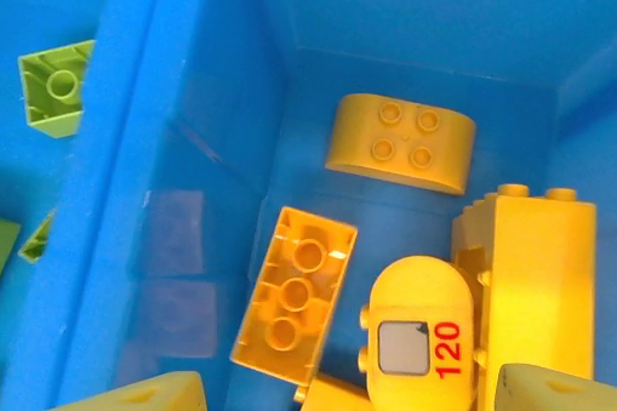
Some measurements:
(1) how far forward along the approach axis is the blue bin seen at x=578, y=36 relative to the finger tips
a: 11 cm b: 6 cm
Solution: a
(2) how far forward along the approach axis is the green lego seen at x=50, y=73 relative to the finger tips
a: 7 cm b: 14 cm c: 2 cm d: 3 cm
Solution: b
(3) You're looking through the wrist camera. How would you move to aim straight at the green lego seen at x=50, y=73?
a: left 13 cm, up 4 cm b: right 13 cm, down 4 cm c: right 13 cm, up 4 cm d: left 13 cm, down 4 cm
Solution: a
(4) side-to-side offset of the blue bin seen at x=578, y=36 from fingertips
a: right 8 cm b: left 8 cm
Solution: a
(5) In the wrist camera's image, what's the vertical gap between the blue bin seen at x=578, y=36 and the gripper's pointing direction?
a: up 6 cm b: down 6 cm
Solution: a
